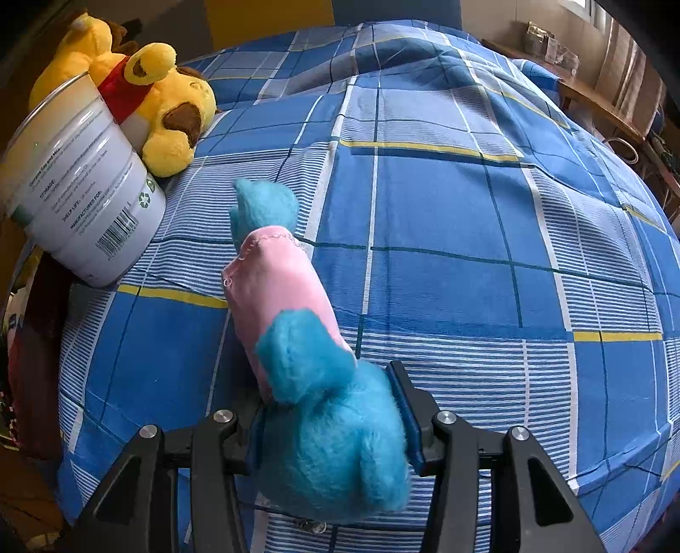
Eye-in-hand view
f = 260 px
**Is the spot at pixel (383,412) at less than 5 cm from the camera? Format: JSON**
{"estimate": false}

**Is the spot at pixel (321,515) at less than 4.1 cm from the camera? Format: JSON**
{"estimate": false}

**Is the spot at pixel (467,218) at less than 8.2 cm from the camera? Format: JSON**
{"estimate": false}

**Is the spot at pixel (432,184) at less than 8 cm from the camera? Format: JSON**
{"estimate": false}

